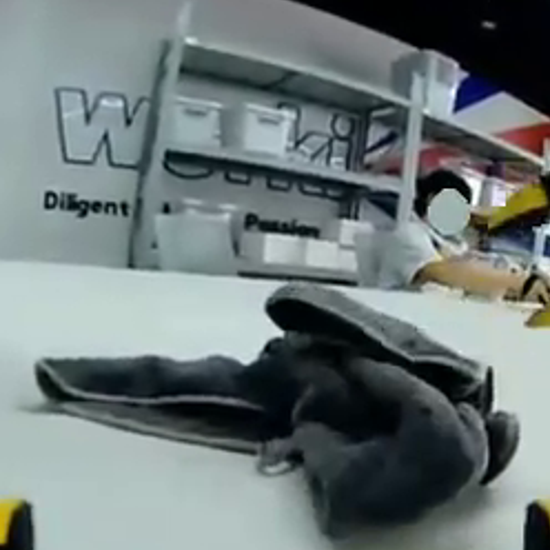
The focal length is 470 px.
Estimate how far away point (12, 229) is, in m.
2.31
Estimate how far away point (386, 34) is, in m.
3.30
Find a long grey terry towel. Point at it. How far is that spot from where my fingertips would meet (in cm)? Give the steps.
Where the fingertips would meet: at (292, 476), depth: about 12.4 cm
Long grey terry towel: at (362, 404), depth: about 28.1 cm
Forward = object depth - fingertip depth = 28.1 - 12.4 = 15.7 cm
Right of the fingertips: about 4.0 cm
Down from the fingertips: about 1.6 cm
Distance = sqrt(forward^2 + right^2 + down^2) = sqrt(15.7^2 + 4.0^2 + 1.6^2) = 16.3 cm
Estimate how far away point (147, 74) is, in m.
2.52
